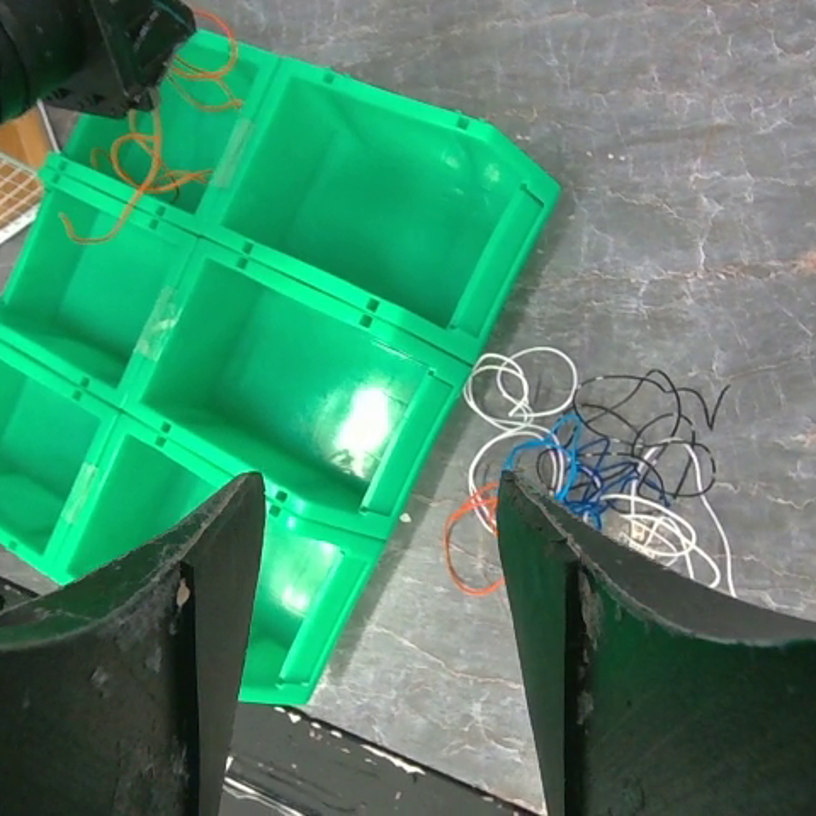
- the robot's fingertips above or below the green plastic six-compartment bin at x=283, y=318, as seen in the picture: below
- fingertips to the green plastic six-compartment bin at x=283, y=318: 344 mm
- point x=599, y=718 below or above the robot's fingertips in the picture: below
